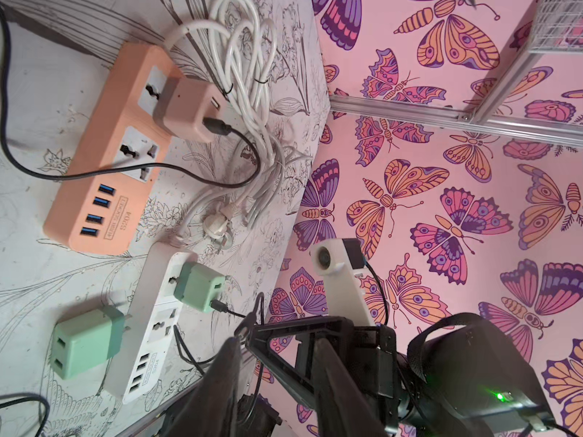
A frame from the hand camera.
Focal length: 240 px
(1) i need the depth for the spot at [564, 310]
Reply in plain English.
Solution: About 59.2 centimetres from the camera.
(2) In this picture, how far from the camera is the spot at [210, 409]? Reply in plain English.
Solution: It's about 6.0 centimetres away.
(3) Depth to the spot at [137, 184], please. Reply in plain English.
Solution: Roughly 19.6 centimetres from the viewpoint.
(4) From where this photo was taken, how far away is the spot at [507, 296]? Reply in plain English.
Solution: The depth is 62.2 centimetres.
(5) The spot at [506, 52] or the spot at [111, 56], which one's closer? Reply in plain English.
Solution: the spot at [111, 56]
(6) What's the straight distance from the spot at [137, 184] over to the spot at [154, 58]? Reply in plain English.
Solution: It comes to 9.3 centimetres.
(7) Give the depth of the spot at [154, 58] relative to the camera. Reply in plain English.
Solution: It's about 18.2 centimetres away.
